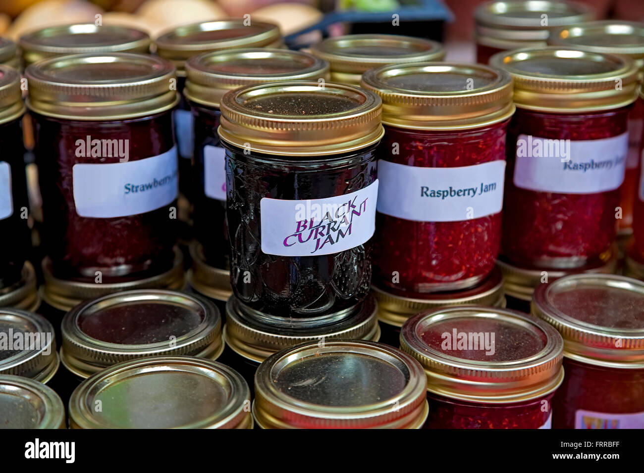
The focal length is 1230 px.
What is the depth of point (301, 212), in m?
0.535
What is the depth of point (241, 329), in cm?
57.8
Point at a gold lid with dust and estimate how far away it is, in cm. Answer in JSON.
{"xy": [300, 119], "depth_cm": 52.3}
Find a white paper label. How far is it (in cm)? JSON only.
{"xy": [440, 192], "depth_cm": 57.9}
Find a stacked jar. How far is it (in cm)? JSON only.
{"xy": [439, 186], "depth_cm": 57.8}
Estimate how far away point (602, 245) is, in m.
0.646
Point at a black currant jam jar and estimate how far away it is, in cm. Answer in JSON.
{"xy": [301, 196], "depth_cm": 53.4}
